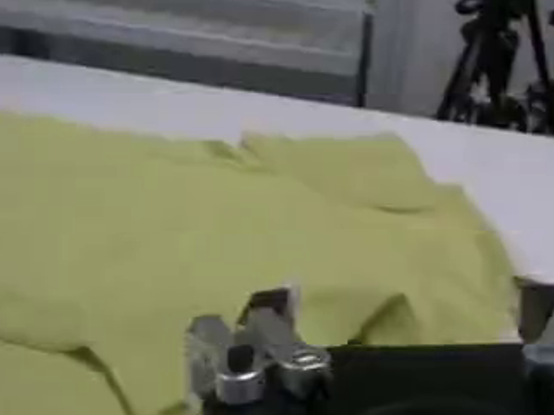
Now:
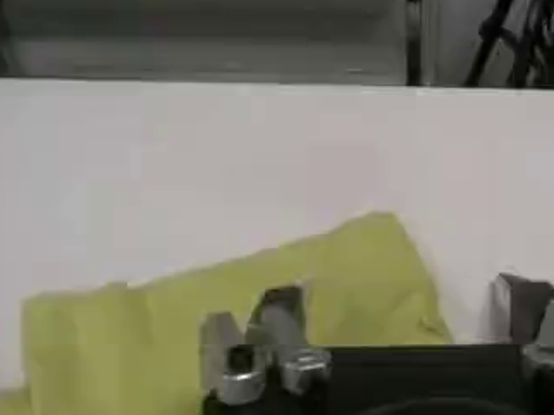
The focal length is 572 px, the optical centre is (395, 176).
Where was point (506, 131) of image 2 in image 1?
[381, 128]
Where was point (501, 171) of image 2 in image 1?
[371, 140]
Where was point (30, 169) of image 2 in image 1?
[122, 106]
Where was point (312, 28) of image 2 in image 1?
hidden
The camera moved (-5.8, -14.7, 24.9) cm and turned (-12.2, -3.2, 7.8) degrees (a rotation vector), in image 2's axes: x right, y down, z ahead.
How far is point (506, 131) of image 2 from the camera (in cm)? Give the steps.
Match in image 1: (381, 128)
Lens distortion: small
Without the rotation = (381, 128) rotated by (12.2, 3.2, -7.8) degrees = (398, 2)
Disparity in y = 2 - 131 = -129 px
Pixels from centre = 2 - 176 = -174 px
Depth = (focal length * move down - pixels from centre * move ahead) / disparity = (572 * (-14.7) - (-174) * 24.9) / (-129) = (-8408.4 - (-4332.6)) / (-129) = -4075.8 / (-129) = 31.6 cm
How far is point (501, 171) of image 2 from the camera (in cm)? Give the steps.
Match in image 1: (371, 140)
Lens distortion: small
Without the rotation = (371, 140) rotated by (12.2, 3.2, -7.8) degrees = (389, 16)
Disparity in y = 16 - 171 = -155 px
Pixels from centre = 16 - 176 = -160 px
Depth = (focal length * move down - pixels from centre * move ahead) / disparity = (572 * (-14.7) - (-160) * 24.9) / (-155) = (-8408.4 - (-3984)) / (-155) = -4424.4 / (-155) = 28.5 cm
